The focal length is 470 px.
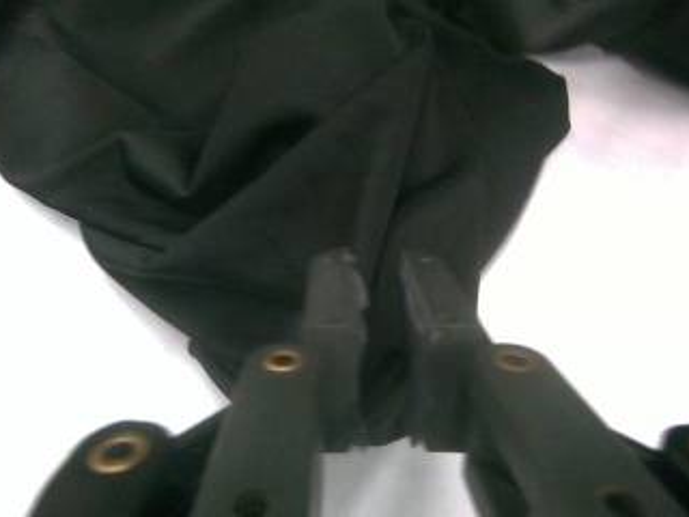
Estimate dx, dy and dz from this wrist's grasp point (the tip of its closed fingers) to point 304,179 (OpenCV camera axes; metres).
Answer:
(-0.016, -0.027, 0.004)

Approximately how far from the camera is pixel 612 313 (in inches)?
5.75

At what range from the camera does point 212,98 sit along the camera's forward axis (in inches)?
6.42

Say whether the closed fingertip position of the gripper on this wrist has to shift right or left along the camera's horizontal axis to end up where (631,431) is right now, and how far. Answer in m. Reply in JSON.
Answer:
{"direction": "right", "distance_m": 0.071}

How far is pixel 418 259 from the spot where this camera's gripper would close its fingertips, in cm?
1.8

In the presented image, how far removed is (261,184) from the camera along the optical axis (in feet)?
0.378

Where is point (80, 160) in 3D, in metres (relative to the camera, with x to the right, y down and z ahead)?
(-0.074, -0.028, 0.128)

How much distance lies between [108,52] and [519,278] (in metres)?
0.162

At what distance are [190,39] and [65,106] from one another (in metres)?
0.055

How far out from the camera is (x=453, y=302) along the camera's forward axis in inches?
3.32

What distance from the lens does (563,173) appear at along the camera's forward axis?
17.3cm

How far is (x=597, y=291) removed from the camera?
149 mm

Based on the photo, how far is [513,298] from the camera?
0.143m

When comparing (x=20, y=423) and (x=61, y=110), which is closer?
(x=20, y=423)

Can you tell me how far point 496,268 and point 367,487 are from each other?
0.244ft

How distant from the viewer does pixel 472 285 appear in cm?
13.1

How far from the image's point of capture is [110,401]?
0.114m

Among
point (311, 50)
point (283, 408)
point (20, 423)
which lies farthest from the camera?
point (311, 50)

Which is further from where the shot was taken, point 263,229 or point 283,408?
point 263,229

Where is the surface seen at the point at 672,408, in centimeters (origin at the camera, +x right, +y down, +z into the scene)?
(9.2, 4.2, 13.3)

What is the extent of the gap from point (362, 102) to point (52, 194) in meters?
0.089

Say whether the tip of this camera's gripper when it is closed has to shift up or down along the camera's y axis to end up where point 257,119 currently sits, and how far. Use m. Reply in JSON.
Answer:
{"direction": "up", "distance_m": 0.046}

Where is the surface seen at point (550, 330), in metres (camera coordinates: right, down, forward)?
(0.061, 0.021, 0.140)

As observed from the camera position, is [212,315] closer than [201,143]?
Yes

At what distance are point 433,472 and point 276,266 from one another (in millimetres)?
64

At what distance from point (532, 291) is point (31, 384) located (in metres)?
0.142

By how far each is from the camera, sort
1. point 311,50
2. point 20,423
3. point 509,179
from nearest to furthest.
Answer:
1. point 20,423
2. point 311,50
3. point 509,179
